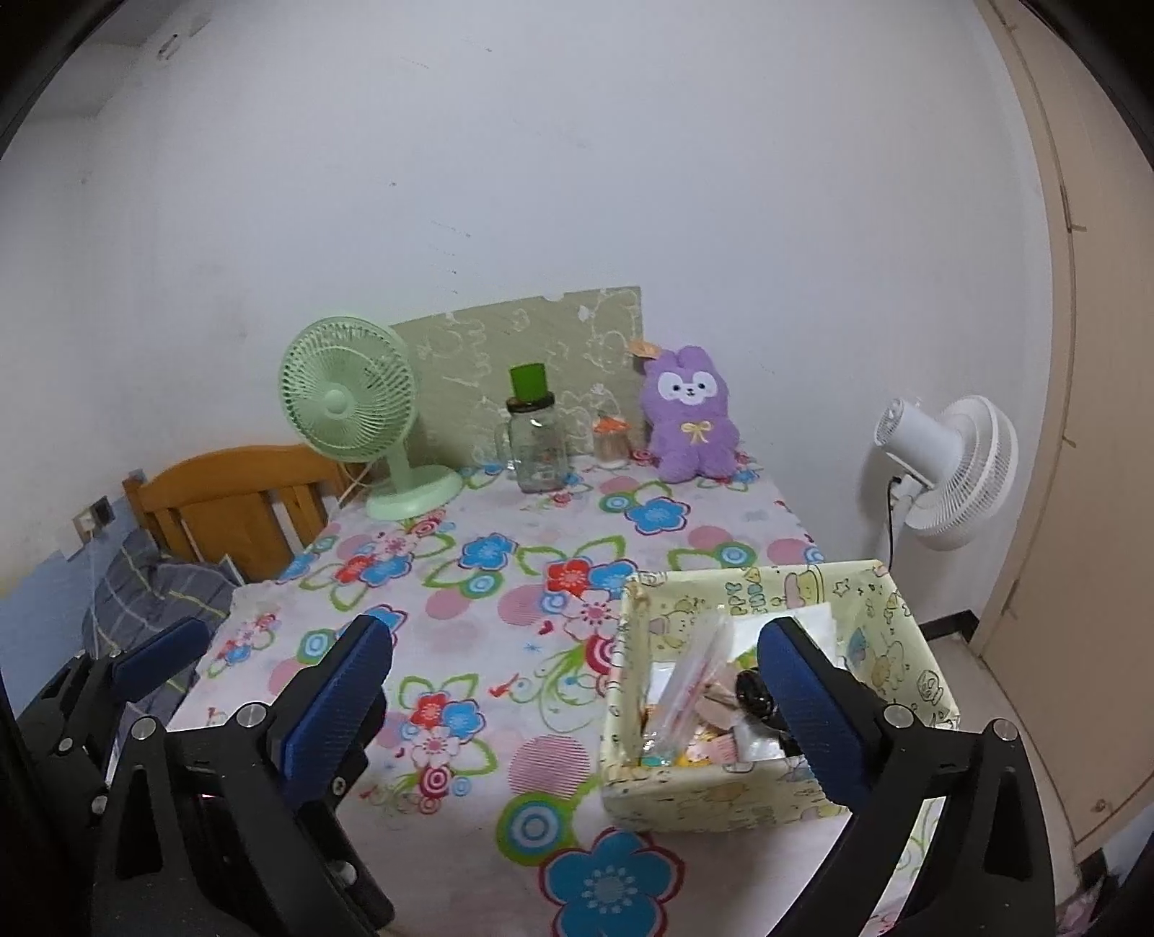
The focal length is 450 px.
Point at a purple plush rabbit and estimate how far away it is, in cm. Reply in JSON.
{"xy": [687, 414], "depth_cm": 62.3}
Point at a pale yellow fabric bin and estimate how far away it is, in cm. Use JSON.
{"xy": [756, 788], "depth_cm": 16.2}
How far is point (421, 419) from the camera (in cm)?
77.8
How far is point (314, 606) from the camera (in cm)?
46.9
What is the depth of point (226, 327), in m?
0.684
